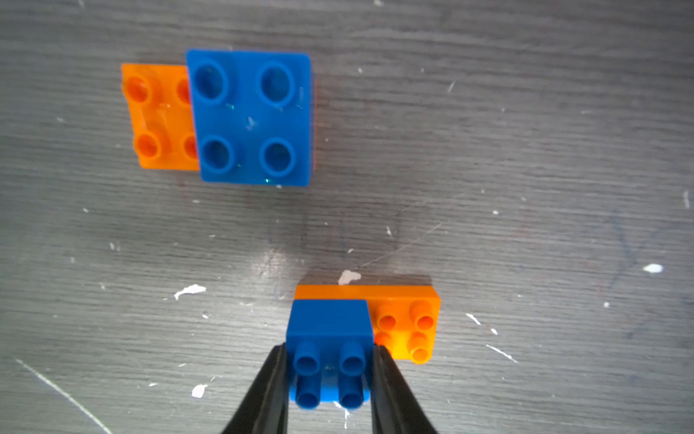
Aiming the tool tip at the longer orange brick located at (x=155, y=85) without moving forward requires 6.0 centimeters left and 8.9 centimeters up.
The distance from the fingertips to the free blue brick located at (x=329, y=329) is 1.8 centimeters.
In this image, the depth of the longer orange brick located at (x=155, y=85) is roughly 7.8 centimeters.
